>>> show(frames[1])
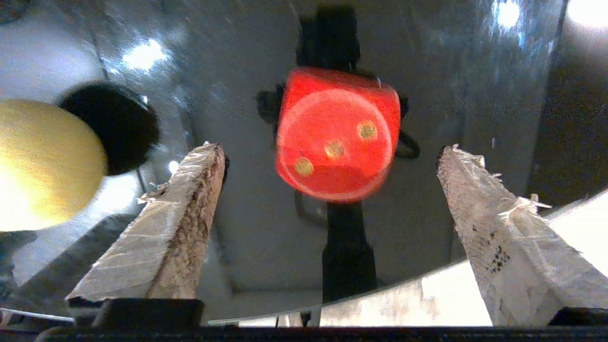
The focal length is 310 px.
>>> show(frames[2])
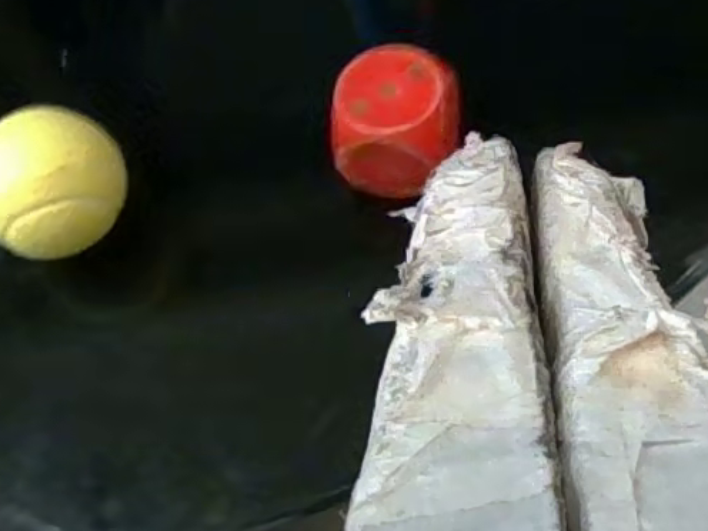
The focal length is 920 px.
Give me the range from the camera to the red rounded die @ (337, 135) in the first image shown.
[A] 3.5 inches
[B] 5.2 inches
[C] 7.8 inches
[B]
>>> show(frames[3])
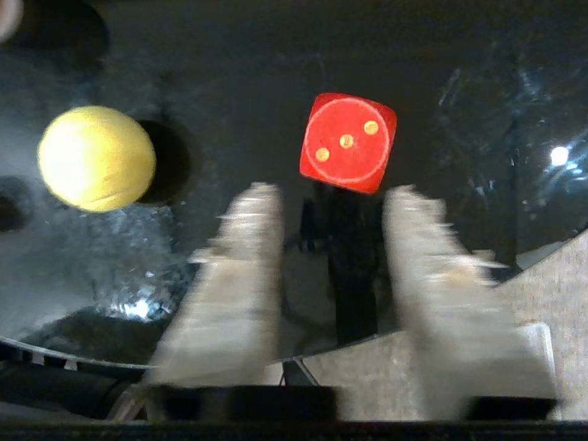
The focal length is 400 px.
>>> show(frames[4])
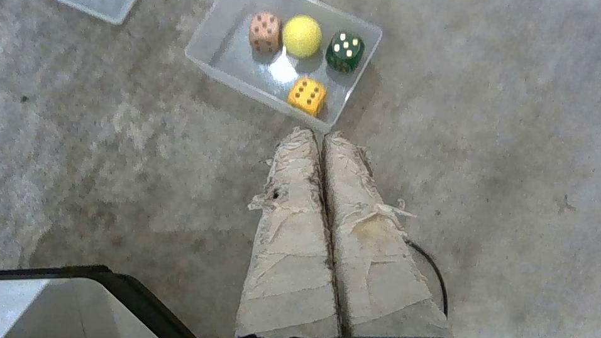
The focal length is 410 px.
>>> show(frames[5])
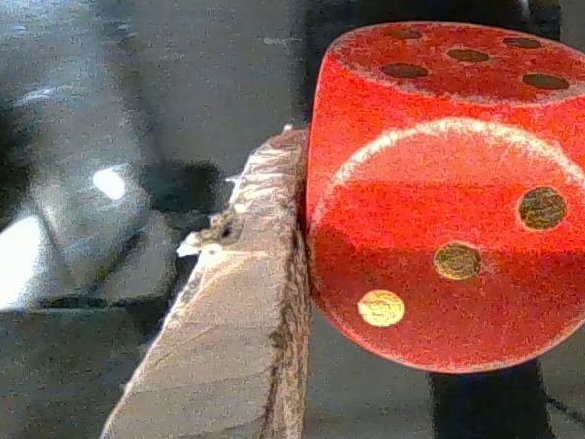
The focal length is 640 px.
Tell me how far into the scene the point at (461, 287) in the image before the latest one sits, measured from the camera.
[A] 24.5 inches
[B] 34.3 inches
[A]
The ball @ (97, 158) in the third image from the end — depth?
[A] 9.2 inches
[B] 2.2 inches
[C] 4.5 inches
[A]
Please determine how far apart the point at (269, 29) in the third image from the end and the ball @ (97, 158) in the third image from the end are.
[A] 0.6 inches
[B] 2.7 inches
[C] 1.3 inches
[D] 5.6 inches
[D]
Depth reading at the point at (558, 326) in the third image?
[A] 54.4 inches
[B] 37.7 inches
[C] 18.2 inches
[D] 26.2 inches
[D]
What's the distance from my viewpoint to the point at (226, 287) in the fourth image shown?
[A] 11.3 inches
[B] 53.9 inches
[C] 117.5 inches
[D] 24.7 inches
[D]
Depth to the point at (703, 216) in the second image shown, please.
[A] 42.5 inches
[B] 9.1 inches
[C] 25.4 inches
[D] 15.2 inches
[D]
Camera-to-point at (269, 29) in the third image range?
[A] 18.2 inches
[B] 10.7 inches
[B]
